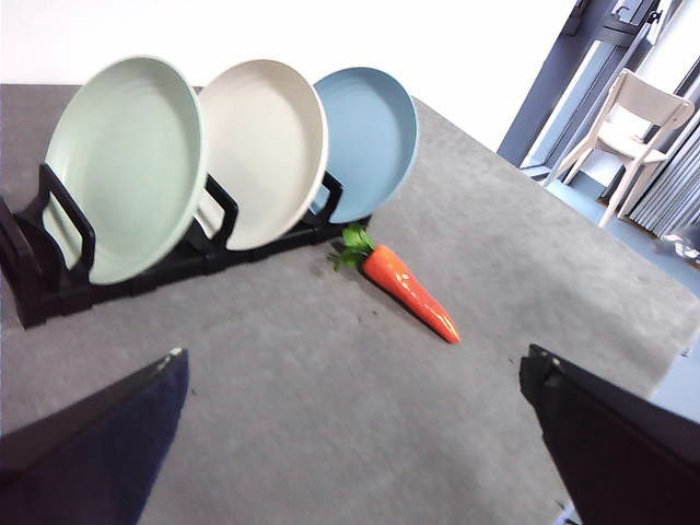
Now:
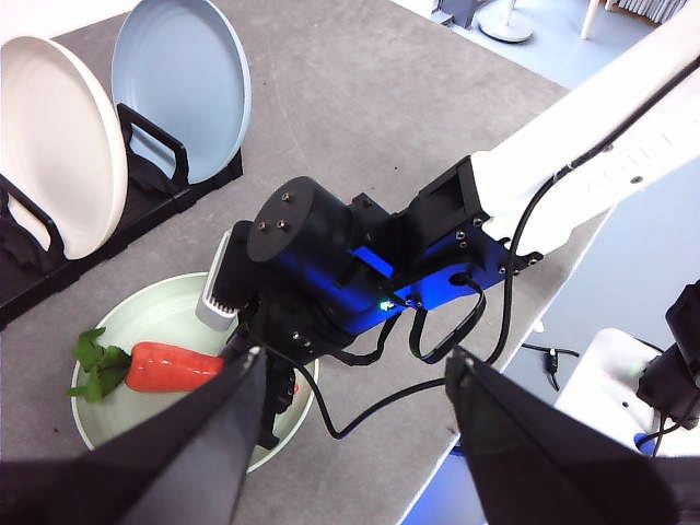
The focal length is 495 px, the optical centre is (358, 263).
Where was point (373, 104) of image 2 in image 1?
[472, 212]
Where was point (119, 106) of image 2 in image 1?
hidden
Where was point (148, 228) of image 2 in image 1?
[287, 247]
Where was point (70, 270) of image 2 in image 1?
[222, 260]
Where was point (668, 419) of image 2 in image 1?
out of view
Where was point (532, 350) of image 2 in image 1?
hidden
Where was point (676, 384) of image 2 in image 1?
out of view
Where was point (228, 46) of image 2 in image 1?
[401, 122]
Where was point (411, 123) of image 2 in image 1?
[504, 235]
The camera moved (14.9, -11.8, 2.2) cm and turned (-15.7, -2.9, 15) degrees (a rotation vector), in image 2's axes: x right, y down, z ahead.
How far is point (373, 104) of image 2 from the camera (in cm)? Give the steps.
Same point in image 1: (472, 212)
Lens distortion: small
Without the rotation = (472, 212) rotated by (15.7, 2.9, -15) degrees = (471, 32)
Disparity in x = 471 - 373 = 98 px
Pixels from centre = 471 - 358 = 113 px
Depth = (focal length · move right - pixels from centre · move ahead) / disparity = (495 · 14.9 - 113 · 2.2) / 98 = (7375.5 - 248.6) / 98 = 7126.9 / 98 = 72.7 cm
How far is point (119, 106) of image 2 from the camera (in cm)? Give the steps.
Same point in image 1: hidden, so can't triangulate
Estimated depth ≈ 55.5 cm
